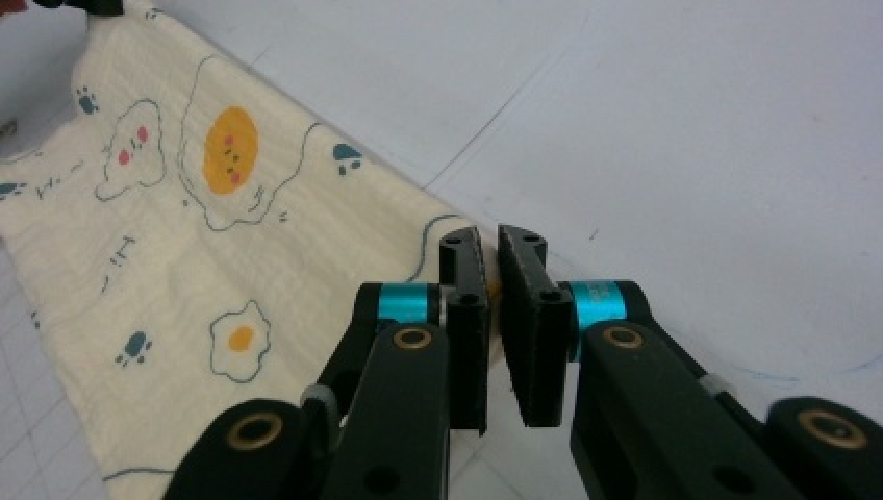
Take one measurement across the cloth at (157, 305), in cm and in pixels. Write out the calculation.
True size: about 14.6 cm
Edge pixels: (81, 416), (294, 105)
Apparent size = sqrt((294 - 81)^2 + (416 - 105)^2) = 377 px
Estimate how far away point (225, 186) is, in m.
0.198
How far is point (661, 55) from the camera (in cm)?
16.1
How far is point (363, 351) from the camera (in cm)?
7.5
